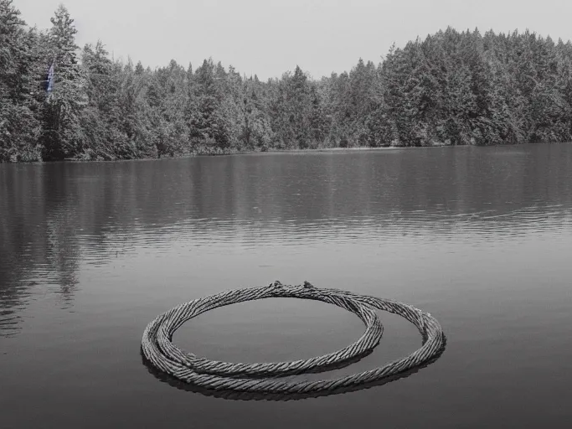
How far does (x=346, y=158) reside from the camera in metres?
71.1

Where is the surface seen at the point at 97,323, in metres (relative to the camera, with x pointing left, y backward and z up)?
(2.96, -11.42, -1.72)

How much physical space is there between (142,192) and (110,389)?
27299mm

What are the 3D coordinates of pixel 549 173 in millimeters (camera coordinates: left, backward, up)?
(-15763, -41399, 2430)

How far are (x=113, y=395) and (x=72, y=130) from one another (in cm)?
6746

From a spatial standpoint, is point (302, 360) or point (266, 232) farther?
point (266, 232)

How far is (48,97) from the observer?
7157 centimetres

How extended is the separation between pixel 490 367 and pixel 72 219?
1899cm

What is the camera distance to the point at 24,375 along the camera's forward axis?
9112 millimetres

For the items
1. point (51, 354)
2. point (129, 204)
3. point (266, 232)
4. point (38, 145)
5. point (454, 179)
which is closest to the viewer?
point (51, 354)

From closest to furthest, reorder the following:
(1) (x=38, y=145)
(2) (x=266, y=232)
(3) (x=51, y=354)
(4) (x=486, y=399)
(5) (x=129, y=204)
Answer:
(4) (x=486, y=399) < (3) (x=51, y=354) < (2) (x=266, y=232) < (5) (x=129, y=204) < (1) (x=38, y=145)

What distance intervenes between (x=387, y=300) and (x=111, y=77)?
73568 millimetres

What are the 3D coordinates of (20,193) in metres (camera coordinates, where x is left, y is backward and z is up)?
(12.67, -34.98, 0.98)

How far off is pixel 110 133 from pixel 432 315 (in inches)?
2821

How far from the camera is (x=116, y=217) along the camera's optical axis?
2510 cm

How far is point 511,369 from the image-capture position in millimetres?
8609

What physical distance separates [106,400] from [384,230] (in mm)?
12691

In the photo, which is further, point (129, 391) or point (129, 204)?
point (129, 204)

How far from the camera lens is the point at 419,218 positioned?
22468mm

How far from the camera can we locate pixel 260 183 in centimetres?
3911

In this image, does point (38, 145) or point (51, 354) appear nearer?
point (51, 354)

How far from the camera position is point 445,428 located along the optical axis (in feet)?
23.3

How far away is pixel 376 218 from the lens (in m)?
22.8
